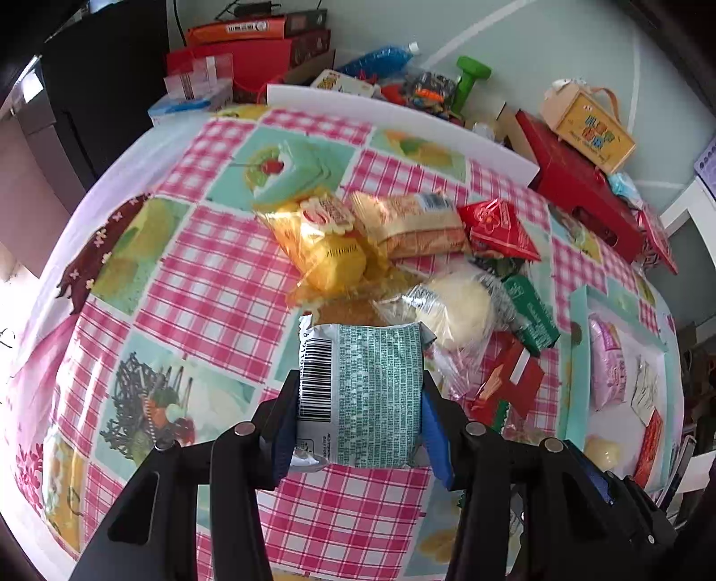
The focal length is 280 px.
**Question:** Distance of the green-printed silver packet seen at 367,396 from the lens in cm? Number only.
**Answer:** 9.8

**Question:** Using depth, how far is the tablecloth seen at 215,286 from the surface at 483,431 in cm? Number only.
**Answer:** 18.8

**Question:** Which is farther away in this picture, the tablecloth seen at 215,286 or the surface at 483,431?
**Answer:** tablecloth seen at 215,286

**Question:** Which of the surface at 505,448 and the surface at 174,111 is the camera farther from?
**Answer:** surface at 174,111

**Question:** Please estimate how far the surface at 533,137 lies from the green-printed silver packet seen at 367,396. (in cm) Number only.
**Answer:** 53.9

